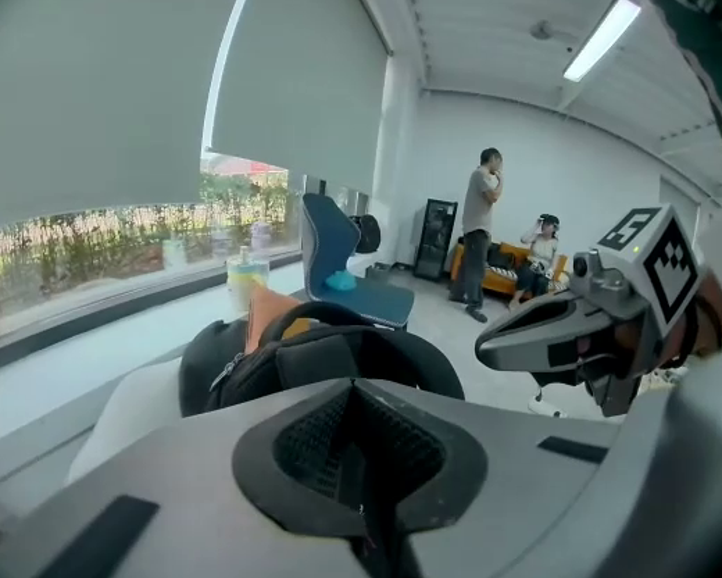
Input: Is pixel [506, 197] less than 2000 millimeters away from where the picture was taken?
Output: No.
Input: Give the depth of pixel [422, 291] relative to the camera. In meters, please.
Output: 2.387
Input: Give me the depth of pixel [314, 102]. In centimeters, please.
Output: 89.6
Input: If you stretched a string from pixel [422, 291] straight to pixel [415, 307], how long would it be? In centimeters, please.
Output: 49.1
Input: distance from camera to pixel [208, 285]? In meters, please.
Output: 0.792
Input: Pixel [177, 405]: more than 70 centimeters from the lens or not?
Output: No.
